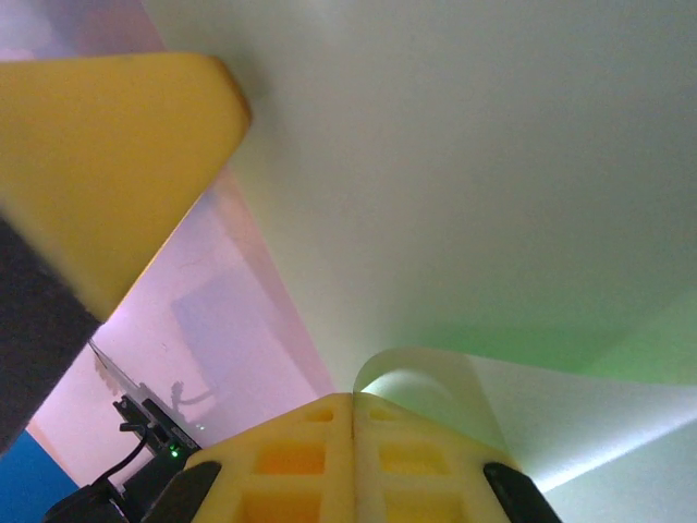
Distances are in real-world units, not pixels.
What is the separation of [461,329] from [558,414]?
0.020 meters

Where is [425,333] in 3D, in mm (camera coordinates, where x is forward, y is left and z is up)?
(82, -15, -14)

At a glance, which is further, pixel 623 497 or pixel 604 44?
pixel 623 497

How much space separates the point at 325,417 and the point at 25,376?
0.159ft

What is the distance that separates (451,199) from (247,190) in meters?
0.053

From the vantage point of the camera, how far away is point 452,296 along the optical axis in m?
0.072

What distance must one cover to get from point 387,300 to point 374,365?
0.022m

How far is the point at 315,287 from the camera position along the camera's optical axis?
0.101 metres

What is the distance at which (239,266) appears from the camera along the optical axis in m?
0.124

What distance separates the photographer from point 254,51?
73mm

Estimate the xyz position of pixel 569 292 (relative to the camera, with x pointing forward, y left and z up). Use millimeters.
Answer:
(57, -30, -4)

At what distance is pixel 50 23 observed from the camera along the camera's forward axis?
125mm

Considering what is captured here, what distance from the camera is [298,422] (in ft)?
0.251

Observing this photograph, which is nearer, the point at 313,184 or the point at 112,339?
the point at 313,184

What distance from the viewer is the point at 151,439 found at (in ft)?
1.531

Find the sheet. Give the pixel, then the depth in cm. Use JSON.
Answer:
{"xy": [490, 163], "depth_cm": 5.5}

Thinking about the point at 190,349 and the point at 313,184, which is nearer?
the point at 313,184

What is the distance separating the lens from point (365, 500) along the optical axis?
0.055 meters
